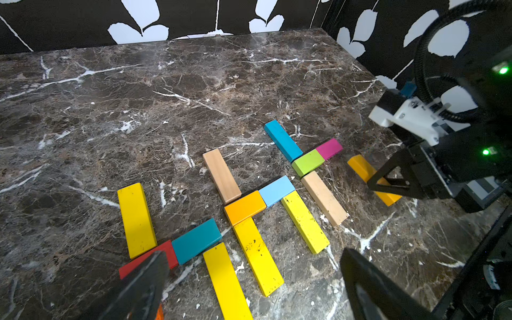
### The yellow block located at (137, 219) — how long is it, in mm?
About 90 mm.

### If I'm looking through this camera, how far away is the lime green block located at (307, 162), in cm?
About 34.0 cm.

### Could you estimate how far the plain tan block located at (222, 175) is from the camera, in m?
About 0.294 m.

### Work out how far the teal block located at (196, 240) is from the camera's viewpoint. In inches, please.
About 9.4 in.

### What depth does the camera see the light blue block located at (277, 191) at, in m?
About 0.299 m.

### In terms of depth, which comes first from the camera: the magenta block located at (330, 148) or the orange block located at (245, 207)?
The orange block.

